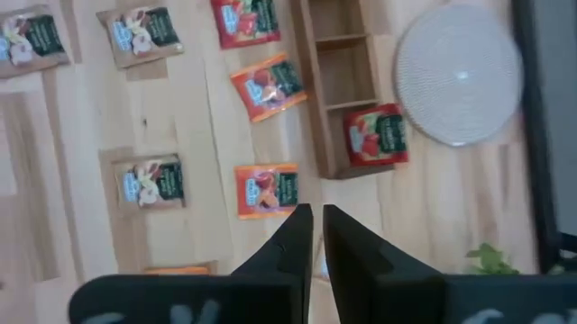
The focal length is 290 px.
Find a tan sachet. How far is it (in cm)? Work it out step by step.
Location: (145, 41)
Edge pixels: (110, 40), (171, 24)
Size in the image = √((171 - 110)² + (40 - 24)²) = 63 px
Physical size ≈ 7.1 cm
Depth = focal length · physical size / size in the image = 290 · 7.1 / 63 = 32.7 cm
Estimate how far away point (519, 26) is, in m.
0.42
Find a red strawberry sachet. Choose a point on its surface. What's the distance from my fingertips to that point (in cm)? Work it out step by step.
Where the fingertips would meet: at (317, 213), depth ≈ 10.9 cm
Red strawberry sachet: at (373, 125), depth ≈ 33.9 cm
Ahead = object depth - fingertip depth = 33.9 - 10.9 = 23.0 cm
Right of the fingertips ≈ 8.8 cm
Down from the fingertips ≈ -6.3 cm
Straight-line distance = √(ahead² + right² + down²) = √(23.0² + 8.8² + (-6.3)²) = 25.4 cm
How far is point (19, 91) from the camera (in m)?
0.32
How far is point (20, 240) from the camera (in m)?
0.32
